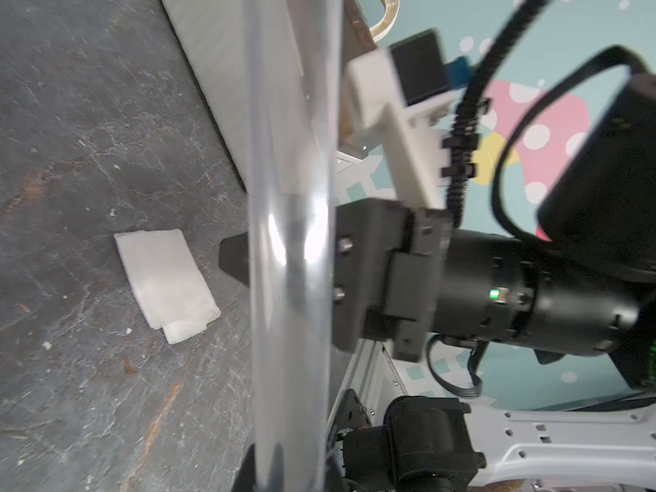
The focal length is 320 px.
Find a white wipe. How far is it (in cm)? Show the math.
Position in the image: (179, 308)
Edge pixels: (142, 231), (192, 335)
Apparent size = √((192 − 142)² + (335 − 231)²) = 115 px
Actual size ≈ 9.4 cm
Distance from the camera = focal length × actual size / apparent size = 320 × 9.4 / 115 = 26.2 cm
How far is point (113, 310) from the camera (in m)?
0.236
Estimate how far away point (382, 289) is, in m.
0.140
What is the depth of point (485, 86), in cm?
14.3
